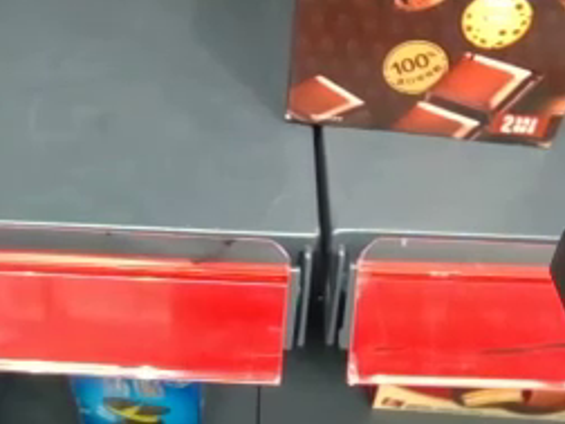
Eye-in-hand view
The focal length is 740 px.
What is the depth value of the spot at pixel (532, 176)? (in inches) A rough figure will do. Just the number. 10
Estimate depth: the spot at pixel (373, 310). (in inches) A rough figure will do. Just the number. 9
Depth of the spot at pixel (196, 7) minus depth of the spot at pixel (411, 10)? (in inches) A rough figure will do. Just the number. 3
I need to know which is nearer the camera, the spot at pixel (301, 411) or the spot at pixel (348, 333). spot at pixel (348, 333)
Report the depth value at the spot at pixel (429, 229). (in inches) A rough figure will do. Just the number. 9
